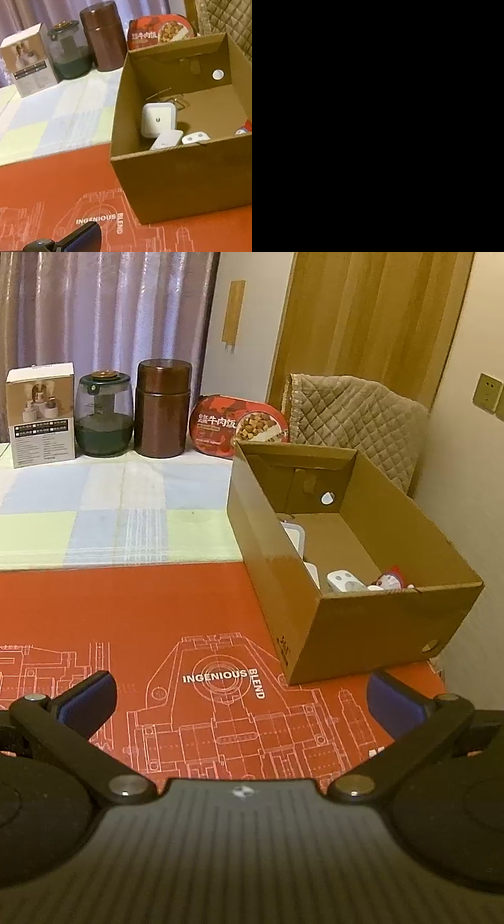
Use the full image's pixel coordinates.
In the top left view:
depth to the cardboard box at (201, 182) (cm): 33.9
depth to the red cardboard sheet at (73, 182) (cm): 51.7
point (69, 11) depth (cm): 164.2
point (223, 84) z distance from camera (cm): 61.7
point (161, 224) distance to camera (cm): 38.8
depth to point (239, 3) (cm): 76.0
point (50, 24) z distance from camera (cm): 165.2
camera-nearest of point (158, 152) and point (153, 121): point (158, 152)
